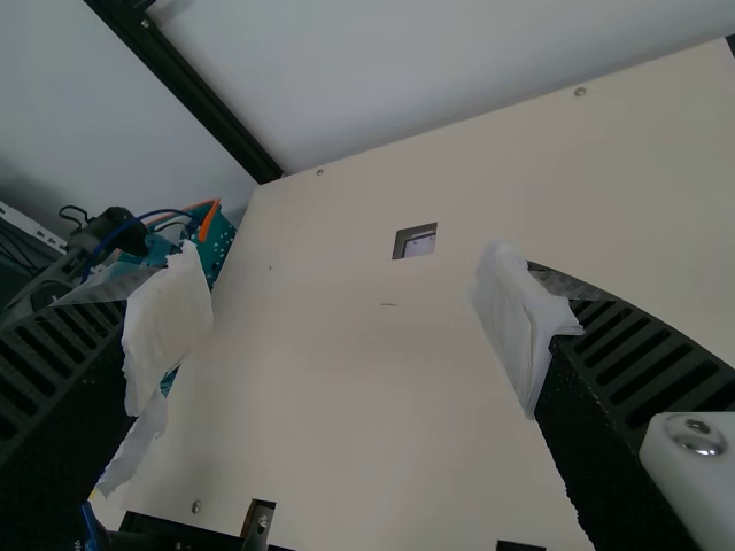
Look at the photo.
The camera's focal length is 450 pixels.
Along the viewing direction, how far away is the surface at (566, 114)? -> As far as I can tell, the surface at (566, 114) is 0.586 m from the camera.
From this vantage point, how far off is the surface at (202, 56)? -> The distance from the camera to the surface at (202, 56) is 0.750 m.
For this image, determine the depth of the surface at (524, 484). -> The surface at (524, 484) is at a depth of 0.383 m.
which one closer to camera, the surface at (393, 502) or the surface at (519, 149)? -> In the comparison between the surface at (393, 502) and the surface at (519, 149), the closer to the camera is the surface at (393, 502).
What's the camera's distance to the surface at (634, 103)? -> Along the camera's viewing axis, the surface at (634, 103) is 0.538 m out.
